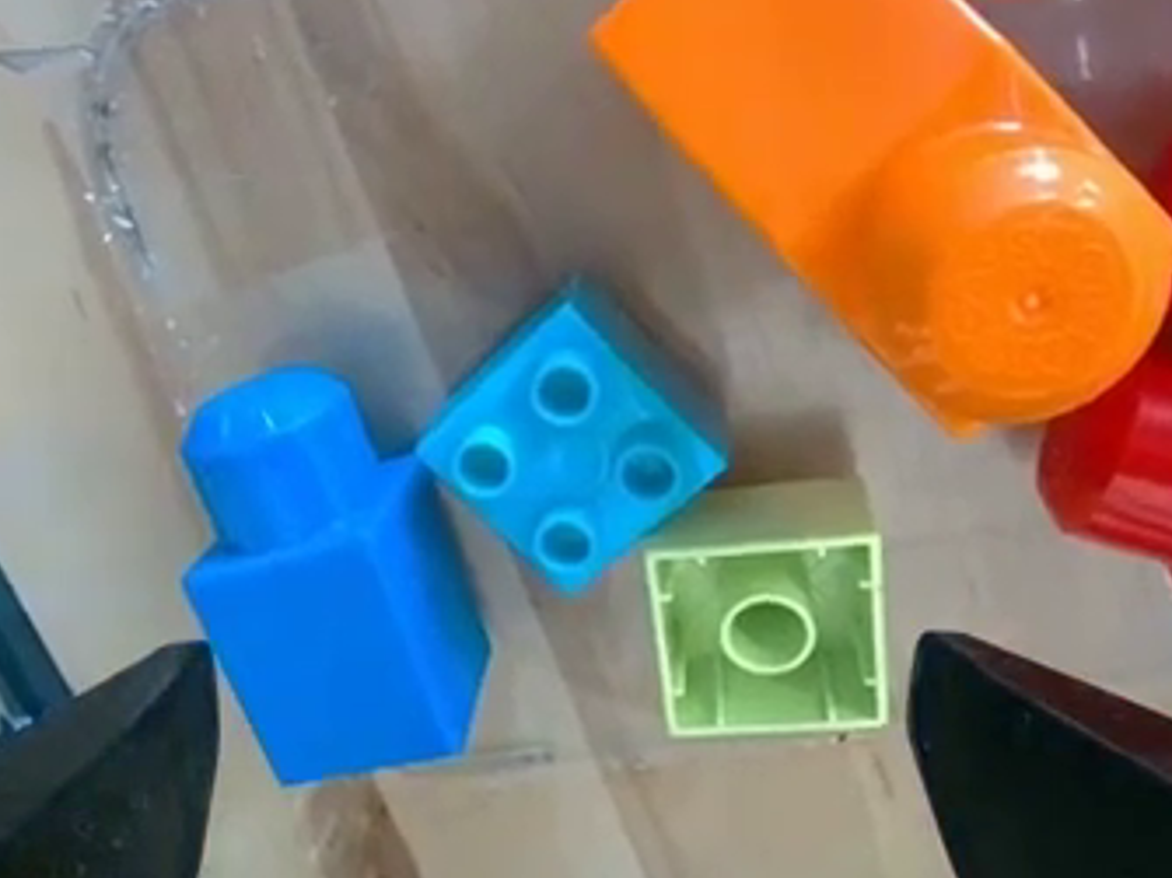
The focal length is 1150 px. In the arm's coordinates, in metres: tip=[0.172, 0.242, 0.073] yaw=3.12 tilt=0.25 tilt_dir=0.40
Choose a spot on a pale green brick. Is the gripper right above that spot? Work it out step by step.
Pale green brick: at (764, 634)
Where the gripper would land: (653, 473)
Error right in the image ~ 0.018 m
Error up in the image ~ -0.026 m
Image right, in the arm's axes = (cos(yaw), sin(yaw)) = (cos(3.12), sin(3.12)) = (-1.000, 0.022)
Image up, in the arm's axes = (-sin(yaw), cos(yaw)) = (-0.022, -1.000)
Move = error right * image right + error up * image up = 0.018 * (-1.000, 0.022) + (-0.026) * (-0.022, -1.000) = (-0.017, 0.026) m
Target = tip + move = (0.172, 0.242) + (-0.017, 0.026) = (0.155, 0.268) m
Distance to move = sqrt((-0.017)**2 + 0.026**2) = 0.031 m
Lined up (within 0.02 m)? 0.031 >= 0.02, so no
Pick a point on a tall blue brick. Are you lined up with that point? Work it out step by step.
Tall blue brick: at (323, 606)
Where the gripper would land: (653, 473)
Error right in the image ~ -0.045 m
Error up in the image ~ -0.022 m
Image right, in the arm's axes = (cos(yaw), sin(yaw)) = (cos(3.12), sin(3.12)) = (-1.000, 0.022)
Image up, in the arm's axes = (-sin(yaw), cos(yaw)) = (-0.022, -1.000)
Move = error right * image right + error up * image up = -0.045 * (-1.000, 0.022) + (-0.022) * (-0.022, -1.000) = (0.045, 0.021) m
Target = tip + move = (0.172, 0.242) + (0.045, 0.021) = (0.217, 0.263) m
Distance to move = sqrt(0.045**2 + 0.021**2) = 0.050 m
Lined up (within 0.02 m)? 0.050 >= 0.02, so no
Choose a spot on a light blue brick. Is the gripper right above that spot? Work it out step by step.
Light blue brick: at (568, 439)
Where the gripper would land: (653, 473)
Error right in the image ~ -0.012 m
Error up in the image ~ 0.003 m
Image right, in the arm's axes = (cos(yaw), sin(yaw)) = (cos(3.12), sin(3.12)) = (-1.000, 0.022)
Image up, in the arm's axes = (-sin(yaw), cos(yaw)) = (-0.022, -1.000)
Move = error right * image right + error up * image up = -0.012 * (-1.000, 0.022) + 0.003 * (-0.022, -1.000) = (0.012, -0.003) m
Target = tip + move = (0.172, 0.242) + (0.012, -0.003) = (0.184, 0.239) m
Distance to move = sqrt(0.012**2 + (-0.003)**2) = 0.012 m
Lined up (within 0.02 m)? 0.012 < 0.02, so yes
